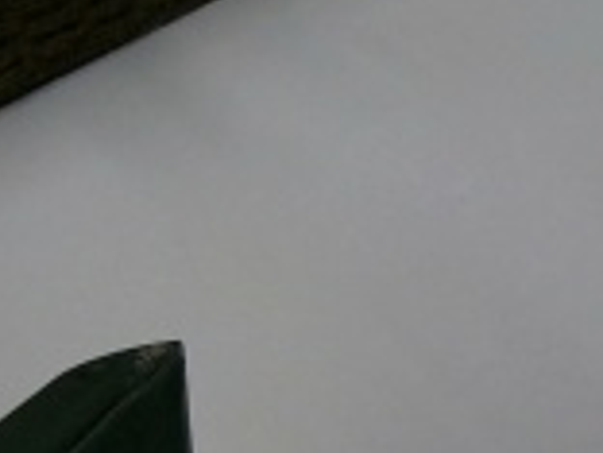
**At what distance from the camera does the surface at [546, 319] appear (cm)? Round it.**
~26 cm

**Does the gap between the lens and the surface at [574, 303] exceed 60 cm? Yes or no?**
no

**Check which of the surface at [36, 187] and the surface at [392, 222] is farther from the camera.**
the surface at [36, 187]

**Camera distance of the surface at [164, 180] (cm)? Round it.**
~35 cm

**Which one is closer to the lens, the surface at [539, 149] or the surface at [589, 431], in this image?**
the surface at [589, 431]

